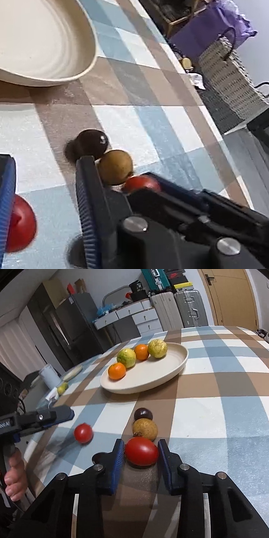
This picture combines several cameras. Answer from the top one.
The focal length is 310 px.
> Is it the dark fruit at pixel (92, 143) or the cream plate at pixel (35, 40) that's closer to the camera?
The dark fruit.
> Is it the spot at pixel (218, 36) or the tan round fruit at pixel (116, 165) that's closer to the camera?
The tan round fruit at pixel (116, 165).
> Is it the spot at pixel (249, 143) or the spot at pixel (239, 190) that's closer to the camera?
The spot at pixel (239, 190).
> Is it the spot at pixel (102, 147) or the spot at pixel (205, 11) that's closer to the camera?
The spot at pixel (102, 147).
